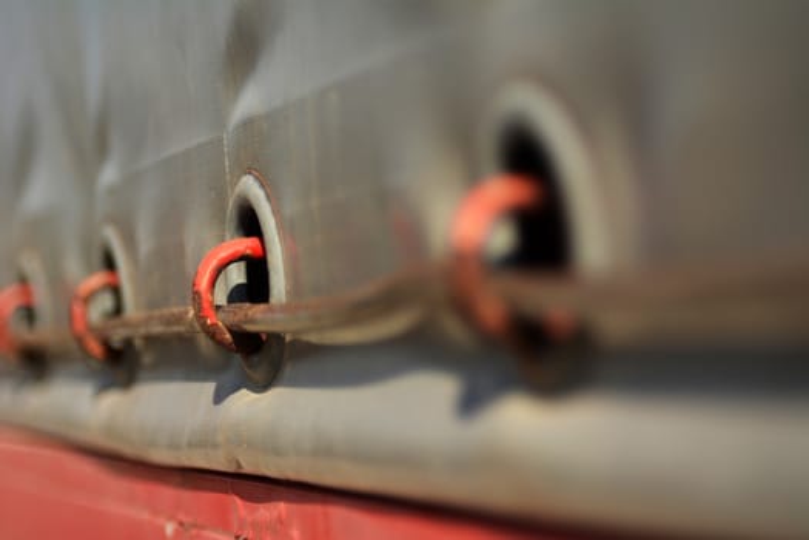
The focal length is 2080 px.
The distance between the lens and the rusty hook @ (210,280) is 50cm.
